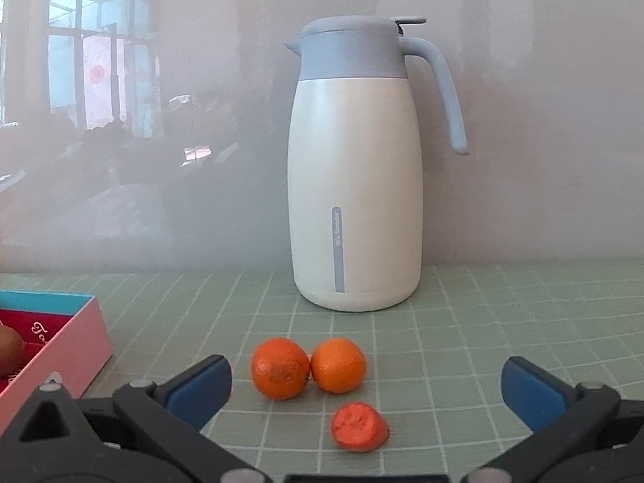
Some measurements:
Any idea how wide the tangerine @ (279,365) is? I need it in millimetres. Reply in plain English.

The physical width of the tangerine @ (279,365) comes out to 38 millimetres.

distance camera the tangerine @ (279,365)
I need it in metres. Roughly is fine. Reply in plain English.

The camera is separated from the tangerine @ (279,365) by 0.26 metres.

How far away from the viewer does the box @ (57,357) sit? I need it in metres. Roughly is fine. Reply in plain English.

Looking through the camera, the box @ (57,357) is about 0.23 metres away.

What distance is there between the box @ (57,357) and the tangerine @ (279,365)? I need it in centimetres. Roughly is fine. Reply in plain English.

The tangerine @ (279,365) lies at a distance from the box @ (57,357) of about 16 centimetres.

